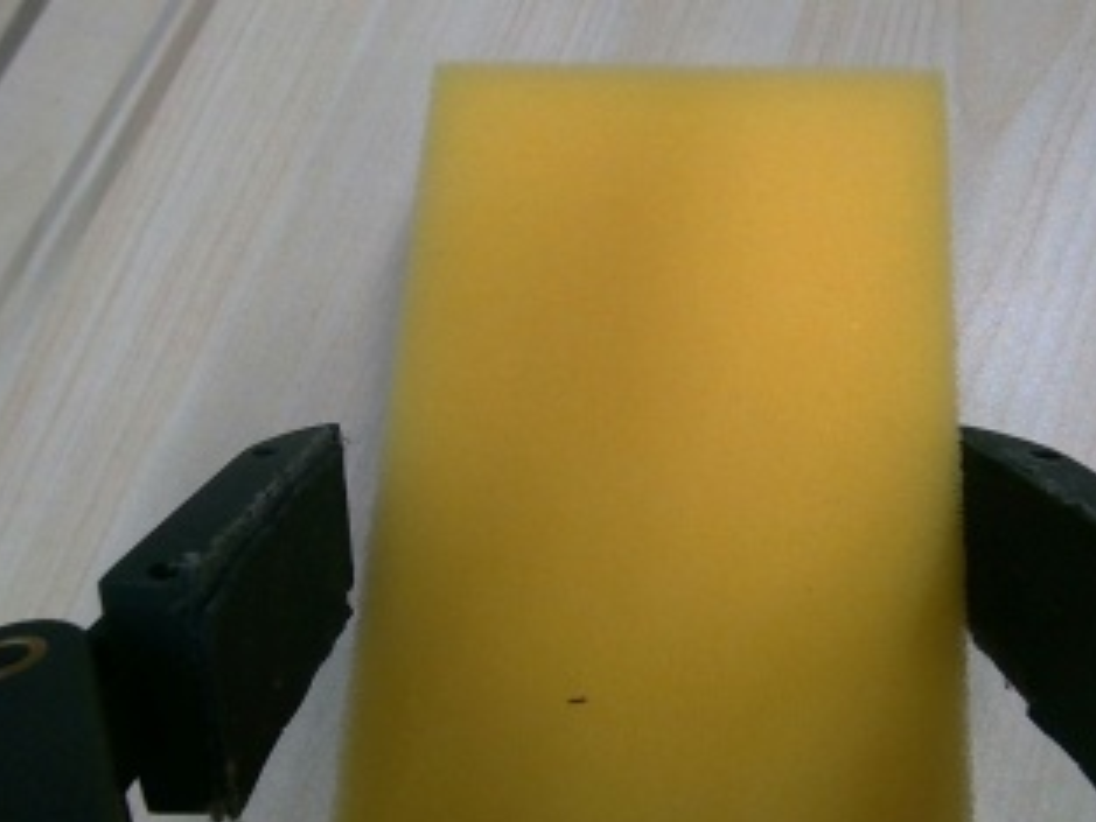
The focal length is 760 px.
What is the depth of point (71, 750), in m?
0.051
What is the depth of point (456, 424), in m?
0.093
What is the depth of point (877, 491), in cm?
8.7
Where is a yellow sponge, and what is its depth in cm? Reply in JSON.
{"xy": [660, 641], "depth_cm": 8.6}
